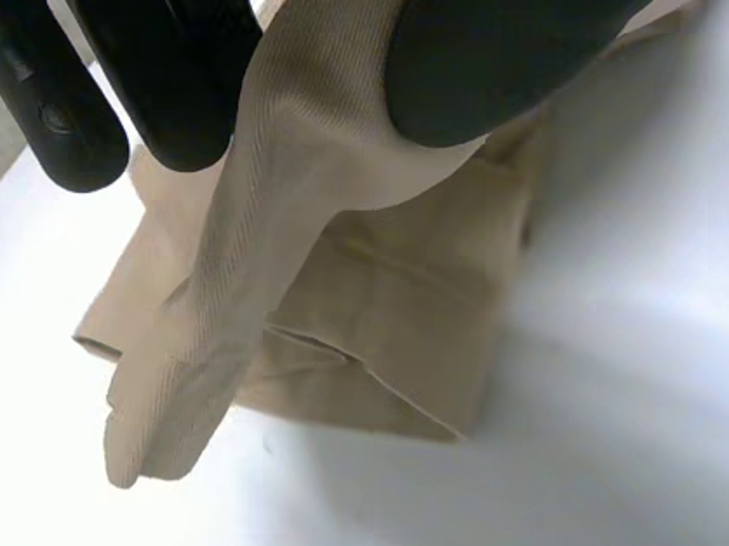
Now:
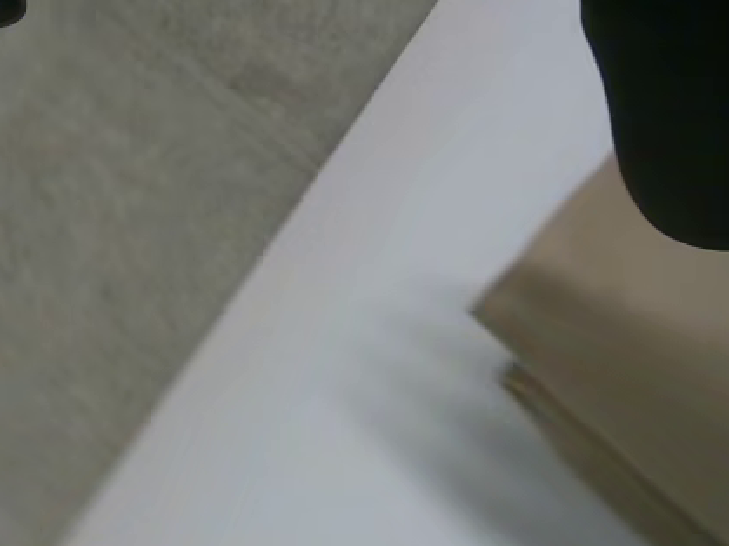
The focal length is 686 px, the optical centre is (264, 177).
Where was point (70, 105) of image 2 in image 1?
out of view
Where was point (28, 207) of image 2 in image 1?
out of view
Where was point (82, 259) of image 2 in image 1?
out of view
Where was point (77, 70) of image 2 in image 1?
out of view
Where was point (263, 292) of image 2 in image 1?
[5, 205]
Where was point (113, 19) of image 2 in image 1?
out of view
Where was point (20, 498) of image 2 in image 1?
out of view
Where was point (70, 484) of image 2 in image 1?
out of view
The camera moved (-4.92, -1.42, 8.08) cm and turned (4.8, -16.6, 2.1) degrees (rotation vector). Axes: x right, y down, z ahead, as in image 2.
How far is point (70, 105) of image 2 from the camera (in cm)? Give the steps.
In image 1: out of view, so can't triangulate
Estimated depth: about 59.6 cm
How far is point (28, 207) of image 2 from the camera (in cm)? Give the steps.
In image 1: out of view, so can't triangulate
Estimated depth: about 58.9 cm
